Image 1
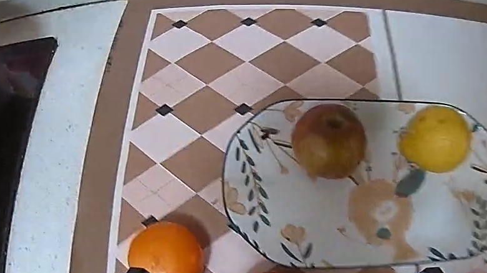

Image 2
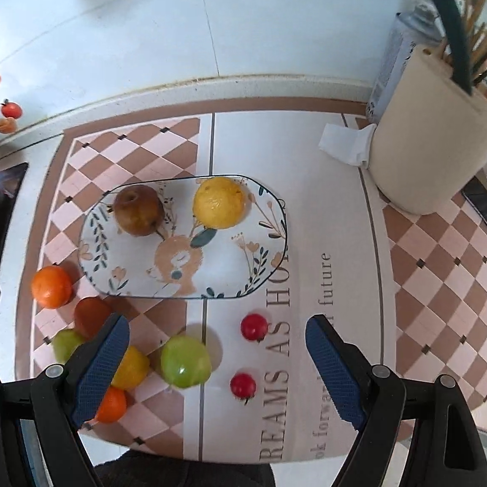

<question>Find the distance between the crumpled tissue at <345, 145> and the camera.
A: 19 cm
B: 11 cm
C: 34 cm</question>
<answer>C</answer>
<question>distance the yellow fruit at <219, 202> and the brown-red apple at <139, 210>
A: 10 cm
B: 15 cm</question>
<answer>A</answer>
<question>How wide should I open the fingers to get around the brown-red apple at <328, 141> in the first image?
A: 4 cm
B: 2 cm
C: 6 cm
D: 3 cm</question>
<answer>C</answer>
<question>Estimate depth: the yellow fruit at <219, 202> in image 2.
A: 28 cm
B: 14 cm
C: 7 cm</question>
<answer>A</answer>
